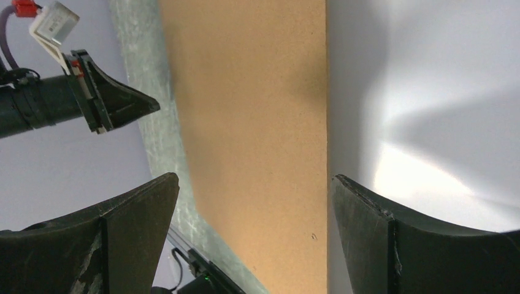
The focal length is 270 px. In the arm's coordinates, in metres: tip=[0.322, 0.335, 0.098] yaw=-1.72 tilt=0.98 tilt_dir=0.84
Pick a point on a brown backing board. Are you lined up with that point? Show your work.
Brown backing board: pixel (246, 46)
Spot straight below the gripper: (322, 152)
Gap right in the image ≈ -0.094 m
Gap up in the image ≈ 0.066 m
Image right, in the arm's axes = (cos(yaw), sin(yaw)) = (cos(-1.72), sin(-1.72)) = (-0.149, -0.989)
Image up, in the arm's axes = (-sin(yaw), cos(yaw)) = (0.989, -0.149)
Move = gap right * image right + gap up * image up = -0.094 * (-0.149, -0.989) + 0.066 * (0.989, -0.149) = (0.079, 0.083) m
New position = tip + move = (0.322, 0.335) + (0.079, 0.083) = (0.401, 0.418) m
Length of the move = sqrt(0.079^2 + 0.083^2) = 0.115 m
Lined up (within 0.02 m)? 0.115 >= 0.02, so no
